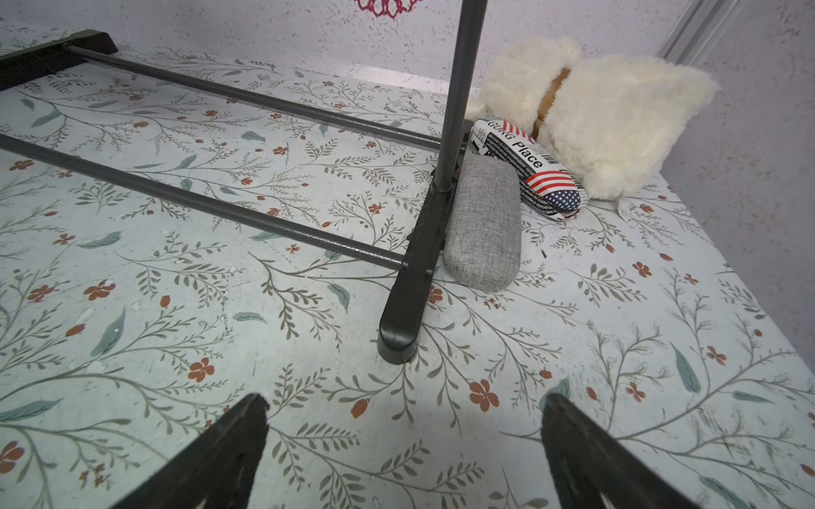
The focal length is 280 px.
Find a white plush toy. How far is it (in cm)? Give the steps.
Position in the image: (607, 110)
Opposite edges: (509, 46), (671, 148)
Apparent span = sqrt((671 - 509)^2 + (148 - 46)^2) = 191 px
Real span: about 21.5 cm
Distance = focal length * real span / apparent span = 280 * 21.5 / 191 = 31.5 cm
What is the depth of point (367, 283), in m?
0.23
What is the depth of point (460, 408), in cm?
18.2
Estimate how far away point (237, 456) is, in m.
0.08
